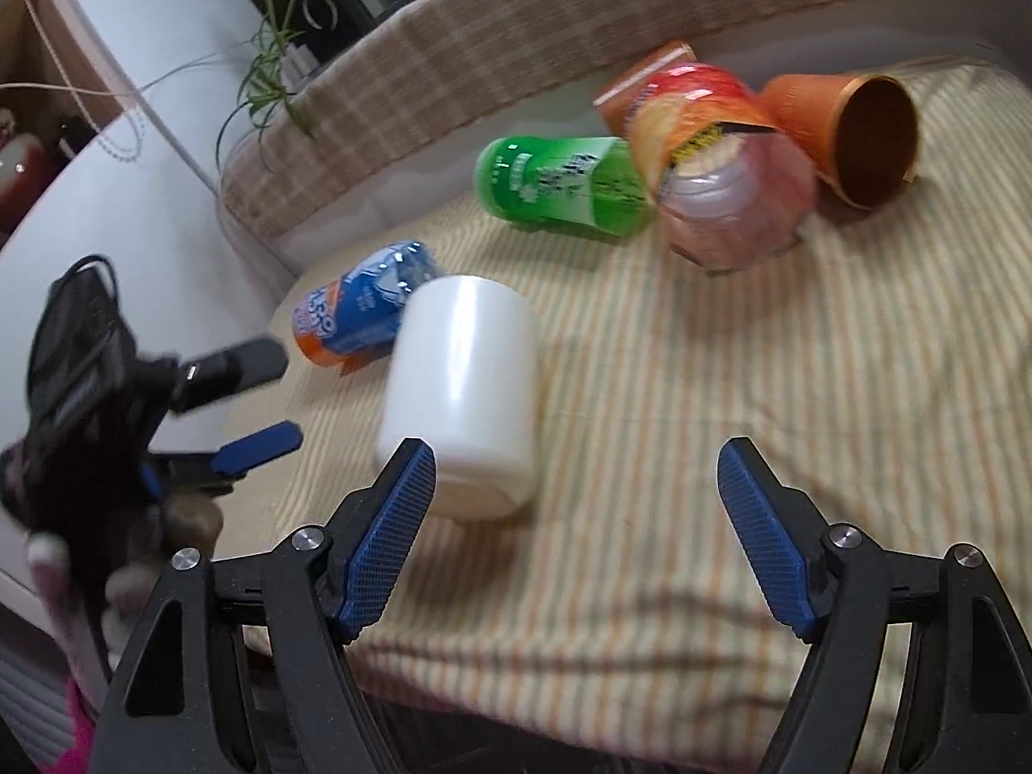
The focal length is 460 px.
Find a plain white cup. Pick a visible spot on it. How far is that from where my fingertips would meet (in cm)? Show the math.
Where the fingertips would meet: pixel (581, 449), depth ≈ 12.9 cm
Plain white cup: pixel (462, 373), depth ≈ 18.0 cm
Ahead = object depth - fingertip depth = 18.0 - 12.9 = 5.1 cm
Right of the fingertips ≈ -4.7 cm
Down from the fingertips ≈ -1.6 cm
Distance = √(ahead² + right² + down²) = √(5.1² + (-4.7)² + (-1.6)²) = 7.1 cm
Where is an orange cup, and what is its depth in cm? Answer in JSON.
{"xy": [855, 124], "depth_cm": 20.3}
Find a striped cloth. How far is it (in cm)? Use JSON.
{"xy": [963, 362], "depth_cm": 13.4}
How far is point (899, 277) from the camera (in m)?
0.173
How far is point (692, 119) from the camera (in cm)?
18.7
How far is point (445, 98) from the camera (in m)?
0.374
